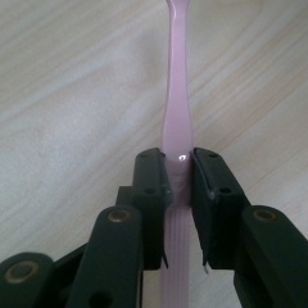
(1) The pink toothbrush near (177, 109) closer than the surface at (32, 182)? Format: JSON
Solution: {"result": true}
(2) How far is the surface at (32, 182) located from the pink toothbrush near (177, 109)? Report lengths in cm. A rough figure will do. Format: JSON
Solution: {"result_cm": 8}
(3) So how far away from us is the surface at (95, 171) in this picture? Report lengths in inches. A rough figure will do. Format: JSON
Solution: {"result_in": 5}
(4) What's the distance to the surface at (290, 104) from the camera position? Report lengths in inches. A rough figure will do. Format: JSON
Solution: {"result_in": 6}
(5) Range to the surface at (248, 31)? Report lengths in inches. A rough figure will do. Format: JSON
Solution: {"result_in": 6}
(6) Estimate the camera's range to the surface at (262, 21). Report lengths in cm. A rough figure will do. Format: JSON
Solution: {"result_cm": 15}
